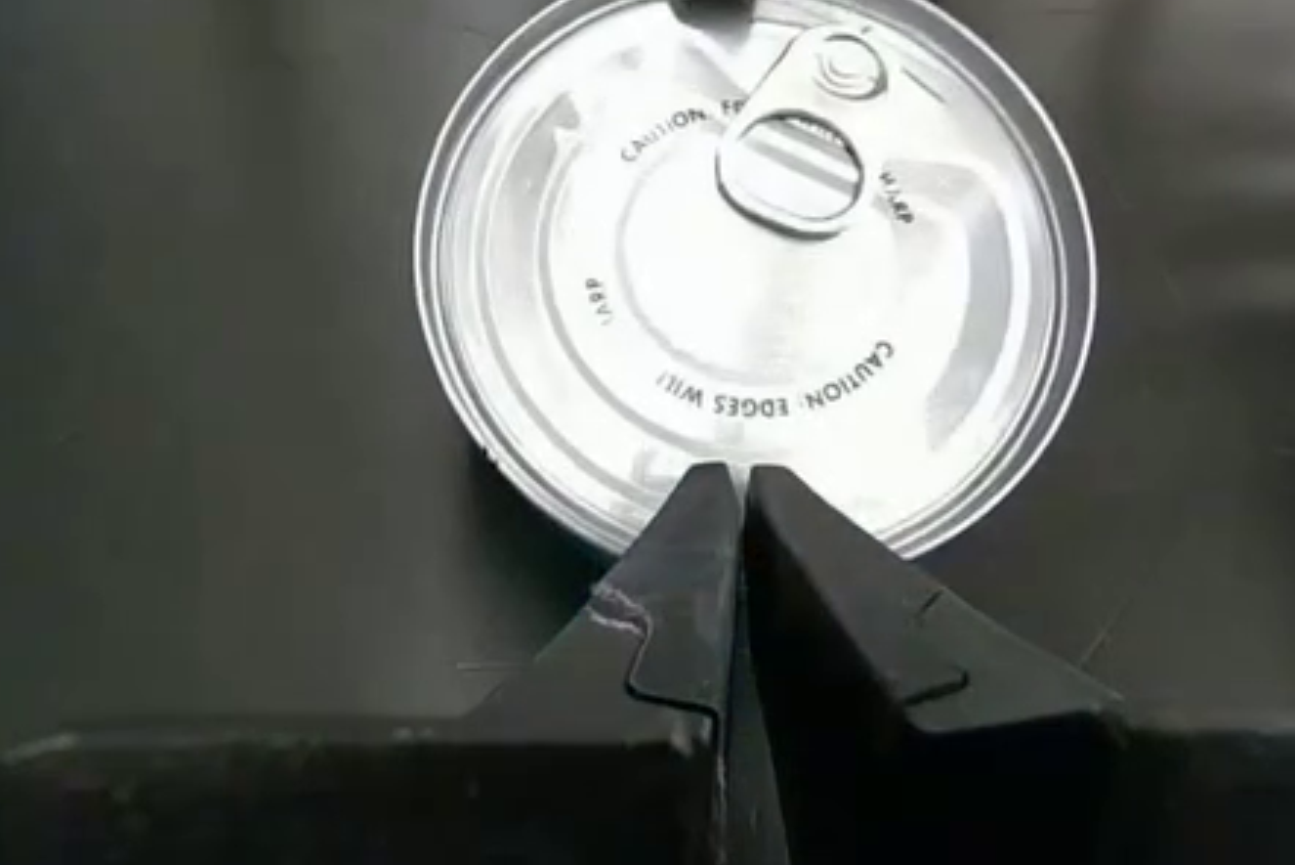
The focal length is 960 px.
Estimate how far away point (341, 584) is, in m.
0.12
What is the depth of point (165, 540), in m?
0.12
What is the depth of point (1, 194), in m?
0.14
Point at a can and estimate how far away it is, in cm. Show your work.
Position in the image: (757, 271)
Opposite edges: (417, 252), (1091, 258)
Size in pixels = sqrt((1091 - 417)^2 + (258 - 252)^2) = 674 px
Physical size ≈ 8.1 cm
Distance from the camera = focal length * physical size / size in pixels = 960 * 8.1 / 674 = 11.5 cm
